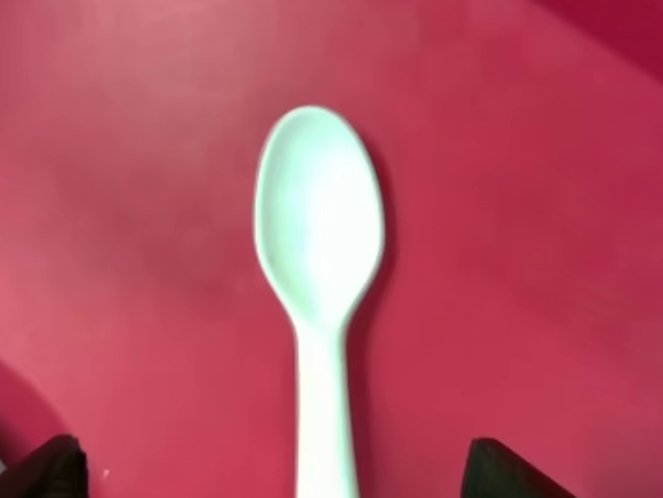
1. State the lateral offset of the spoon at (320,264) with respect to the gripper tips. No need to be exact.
right 12 millimeters
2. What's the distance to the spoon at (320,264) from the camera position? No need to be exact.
163 millimeters
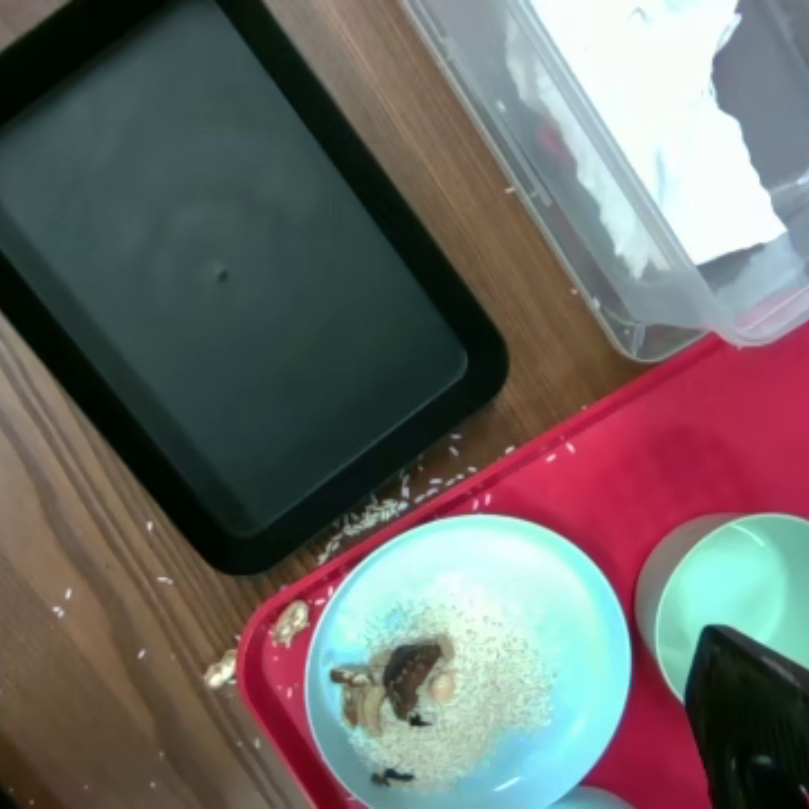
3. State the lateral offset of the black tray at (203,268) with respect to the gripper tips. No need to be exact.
left 75 millimeters
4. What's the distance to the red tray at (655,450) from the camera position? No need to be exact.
427 millimeters
